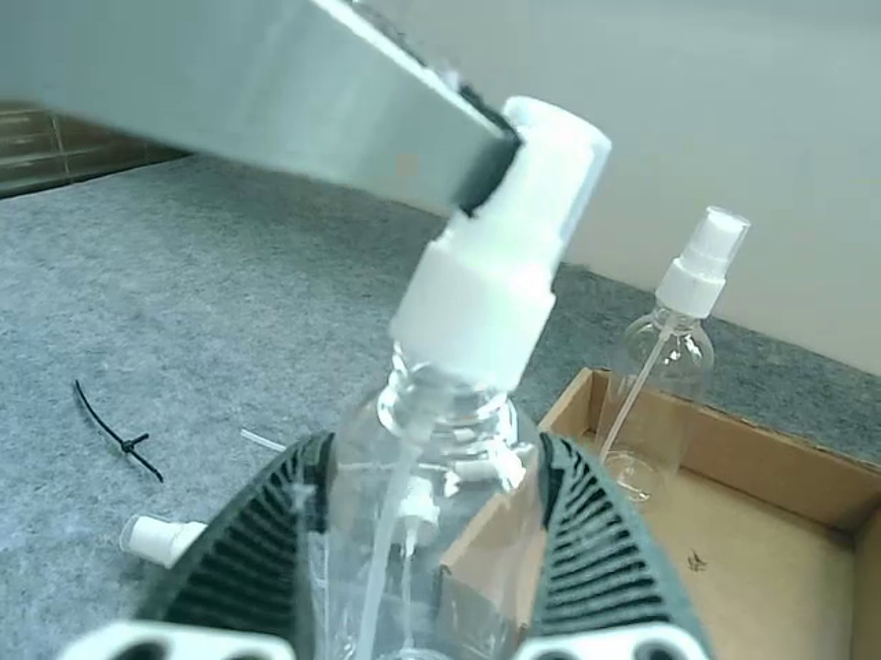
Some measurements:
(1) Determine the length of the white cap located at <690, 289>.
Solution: About 4.2 cm
